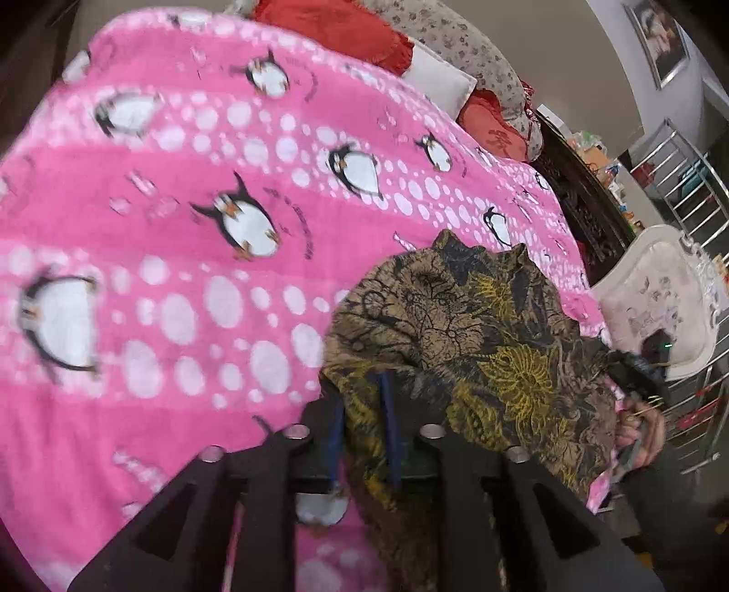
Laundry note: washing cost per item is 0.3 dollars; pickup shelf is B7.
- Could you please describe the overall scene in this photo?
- A dark piece of fabric with brown and yellow floral designs lies on a bright pink cover printed with cartoon animals, with black gripper jaws in the foreground. A hand holding a black device reaches in from the right. Red and white cushions, a patterned backrest and a metal railing can be seen in the background.
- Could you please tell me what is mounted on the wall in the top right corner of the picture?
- A framed picture
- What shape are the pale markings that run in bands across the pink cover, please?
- Round and oval spots
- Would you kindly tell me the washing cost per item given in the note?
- 0.3 dollars
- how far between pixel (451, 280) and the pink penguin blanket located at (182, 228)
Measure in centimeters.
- about 18.2 cm
